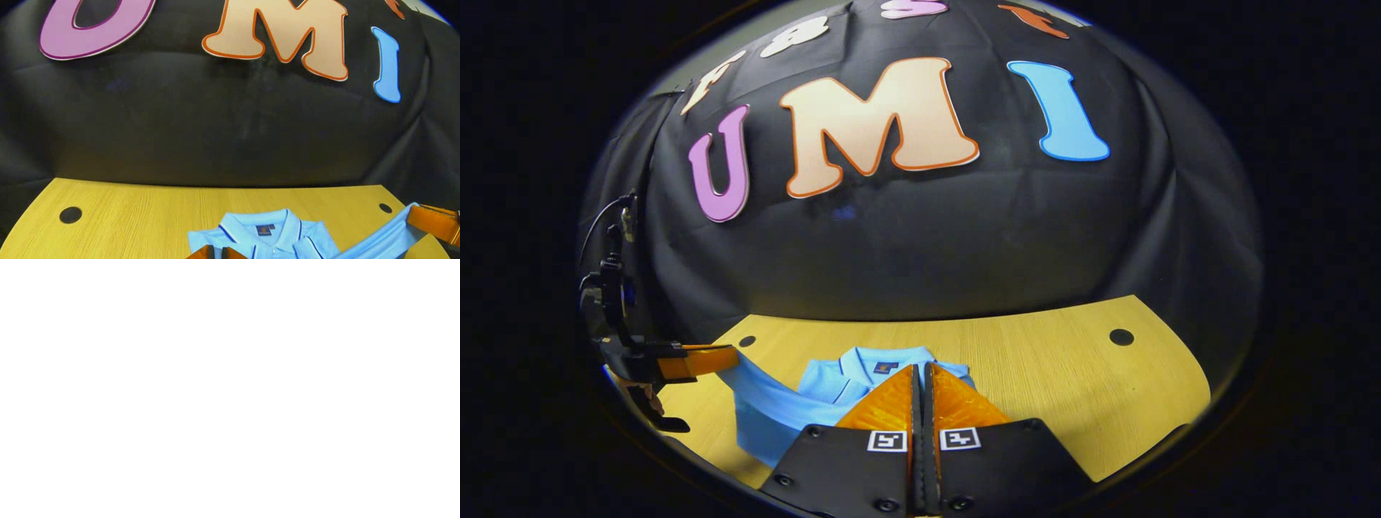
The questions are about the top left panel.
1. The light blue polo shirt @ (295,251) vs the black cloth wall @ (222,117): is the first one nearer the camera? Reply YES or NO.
YES.
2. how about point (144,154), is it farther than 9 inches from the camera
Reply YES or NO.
YES.
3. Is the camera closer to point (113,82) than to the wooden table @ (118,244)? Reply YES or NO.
NO.
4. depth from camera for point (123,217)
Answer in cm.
28.2
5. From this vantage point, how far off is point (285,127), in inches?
15.6
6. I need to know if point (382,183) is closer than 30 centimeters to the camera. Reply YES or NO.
NO.
